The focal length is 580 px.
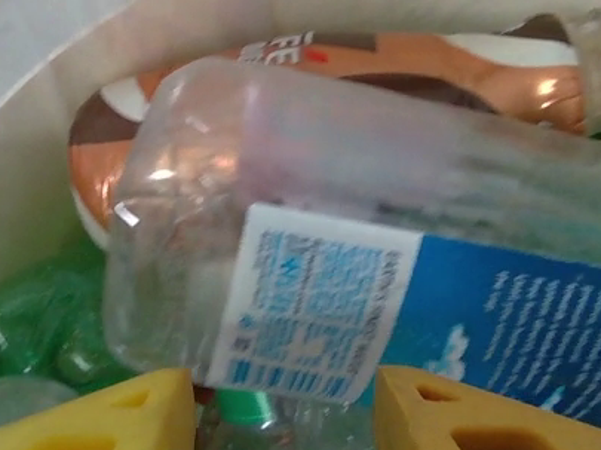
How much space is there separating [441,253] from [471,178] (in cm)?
1.6

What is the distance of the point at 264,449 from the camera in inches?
6.94

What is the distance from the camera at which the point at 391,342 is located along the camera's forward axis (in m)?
0.11

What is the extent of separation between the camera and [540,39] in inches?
5.28

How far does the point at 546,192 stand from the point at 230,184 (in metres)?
0.06

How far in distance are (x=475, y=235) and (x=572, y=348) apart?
1.11 inches

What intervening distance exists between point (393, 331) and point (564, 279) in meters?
0.03

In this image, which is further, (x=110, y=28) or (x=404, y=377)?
(x=110, y=28)

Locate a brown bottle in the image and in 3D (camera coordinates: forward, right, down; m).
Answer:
[399,75], at (0.138, 0.024, -0.036)

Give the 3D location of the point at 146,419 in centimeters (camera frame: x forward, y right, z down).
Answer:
(7.3, -1.9, 2.4)

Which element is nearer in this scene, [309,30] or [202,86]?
[202,86]

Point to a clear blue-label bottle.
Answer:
(399, 268)

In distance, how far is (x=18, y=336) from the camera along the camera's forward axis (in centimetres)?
15.2

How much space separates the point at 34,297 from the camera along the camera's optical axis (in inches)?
6.14

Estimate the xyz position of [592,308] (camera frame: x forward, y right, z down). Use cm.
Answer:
(10.7, 5.2, 1.5)

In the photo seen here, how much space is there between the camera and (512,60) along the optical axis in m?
0.13

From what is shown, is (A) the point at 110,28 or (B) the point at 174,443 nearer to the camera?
(B) the point at 174,443

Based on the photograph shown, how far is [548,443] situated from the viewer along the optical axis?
0.07 metres

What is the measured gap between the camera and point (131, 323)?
10.8 cm
